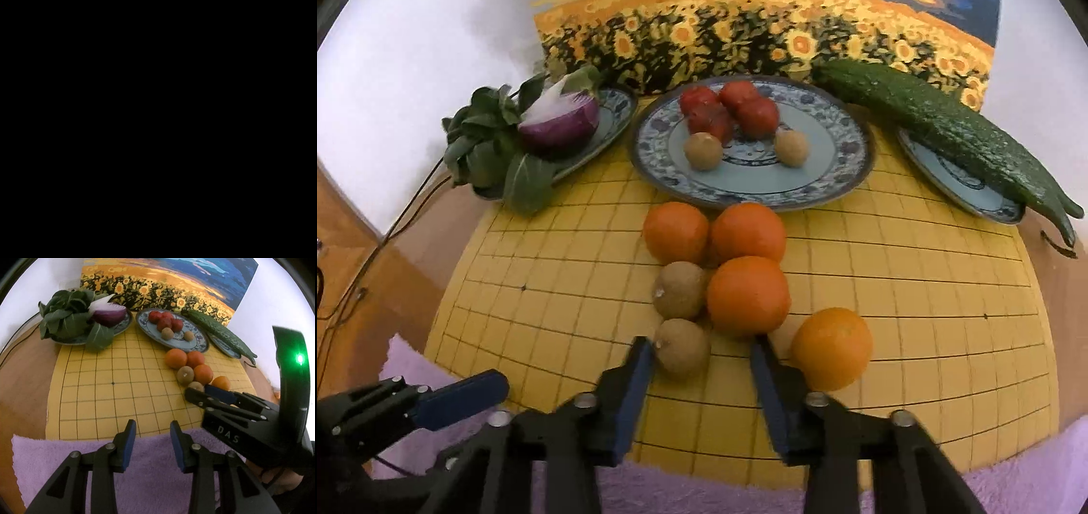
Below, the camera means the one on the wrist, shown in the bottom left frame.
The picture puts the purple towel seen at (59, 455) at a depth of 8.6 cm.
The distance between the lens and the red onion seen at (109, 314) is 14.7 cm.
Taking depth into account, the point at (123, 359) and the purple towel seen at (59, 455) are 15.7 cm apart.
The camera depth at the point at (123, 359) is 17.5 cm.
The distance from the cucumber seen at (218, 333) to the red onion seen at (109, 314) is 28.3 cm.
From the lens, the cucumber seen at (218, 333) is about 26.9 cm away.
